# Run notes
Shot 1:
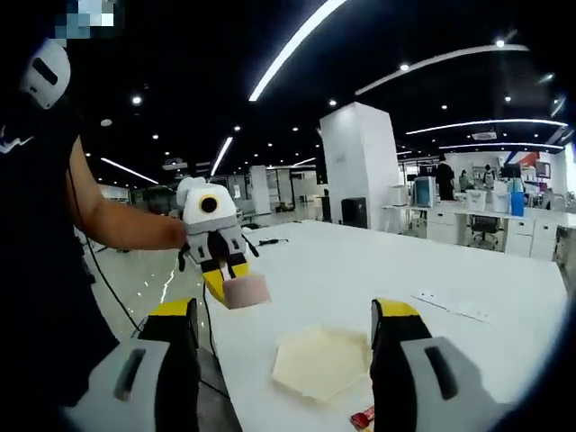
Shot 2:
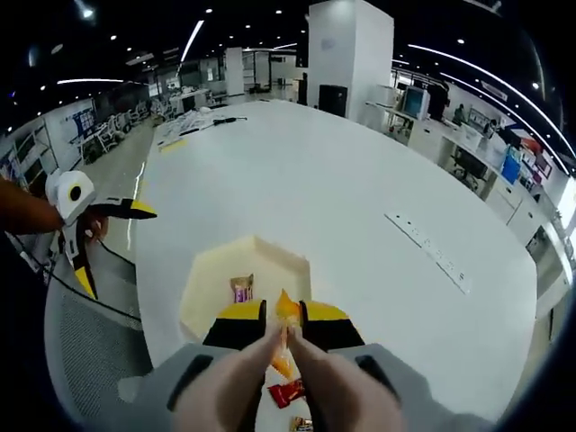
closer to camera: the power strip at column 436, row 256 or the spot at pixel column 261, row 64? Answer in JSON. {"value": "power strip at column 436, row 256"}
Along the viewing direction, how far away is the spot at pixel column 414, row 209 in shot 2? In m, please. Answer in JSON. {"value_m": 0.44}
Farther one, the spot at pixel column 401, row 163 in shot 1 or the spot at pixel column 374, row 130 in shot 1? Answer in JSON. {"value": "spot at pixel column 401, row 163 in shot 1"}
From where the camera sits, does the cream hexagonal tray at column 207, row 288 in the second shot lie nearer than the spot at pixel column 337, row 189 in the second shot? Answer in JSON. {"value": true}
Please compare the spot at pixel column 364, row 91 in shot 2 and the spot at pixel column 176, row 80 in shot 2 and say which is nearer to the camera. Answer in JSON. {"value": "spot at pixel column 364, row 91 in shot 2"}
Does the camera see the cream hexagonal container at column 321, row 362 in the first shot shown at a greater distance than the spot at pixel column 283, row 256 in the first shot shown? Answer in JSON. {"value": false}
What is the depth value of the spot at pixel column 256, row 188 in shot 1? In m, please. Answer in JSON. {"value_m": 5.56}
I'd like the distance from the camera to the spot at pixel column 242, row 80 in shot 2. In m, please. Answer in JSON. {"value_m": 4.92}
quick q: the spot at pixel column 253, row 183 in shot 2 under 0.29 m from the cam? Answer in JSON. {"value": false}
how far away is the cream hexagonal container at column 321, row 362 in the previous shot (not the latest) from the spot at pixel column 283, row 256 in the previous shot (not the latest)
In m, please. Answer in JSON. {"value_m": 0.74}
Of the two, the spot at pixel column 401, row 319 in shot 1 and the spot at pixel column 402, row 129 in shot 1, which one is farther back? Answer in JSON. {"value": "spot at pixel column 402, row 129 in shot 1"}
